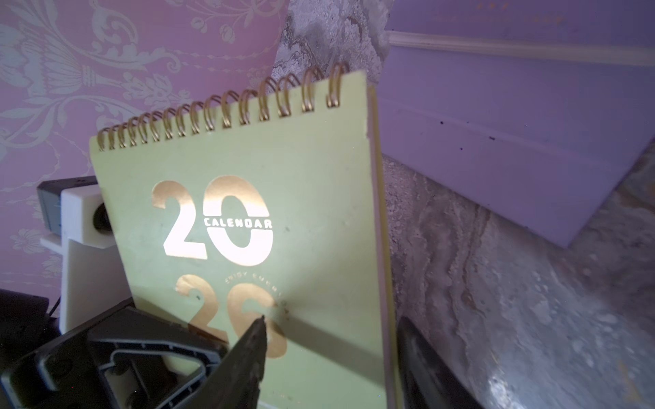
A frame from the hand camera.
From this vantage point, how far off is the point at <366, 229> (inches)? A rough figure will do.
Approximately 3 in

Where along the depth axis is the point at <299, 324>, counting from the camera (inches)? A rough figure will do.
Approximately 4 in

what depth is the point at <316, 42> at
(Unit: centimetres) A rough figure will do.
Approximately 28 cm

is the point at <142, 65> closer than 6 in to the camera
No

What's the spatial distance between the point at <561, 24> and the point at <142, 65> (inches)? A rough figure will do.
Approximately 18 in

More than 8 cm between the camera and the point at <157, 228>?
Yes

